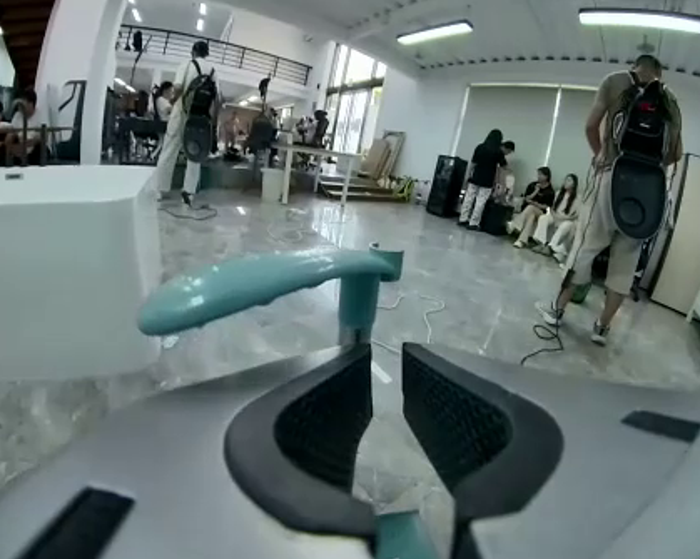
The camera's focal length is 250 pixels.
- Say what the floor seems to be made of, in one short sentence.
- It seems to be made of polished grey stone or tile.
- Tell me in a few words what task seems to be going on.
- Possibly handling a teal, handle-like object
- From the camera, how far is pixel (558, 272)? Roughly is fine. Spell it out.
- Seven feet.
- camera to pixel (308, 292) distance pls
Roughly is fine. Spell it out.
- Five feet.
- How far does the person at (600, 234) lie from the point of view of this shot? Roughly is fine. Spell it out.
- Three feet.
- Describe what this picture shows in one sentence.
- A wide-angle gripper view shows a glossy teal object near the black-padded jaws, with a bright, shiny-floored room behind where some people stand wearing backpacks and others sit.
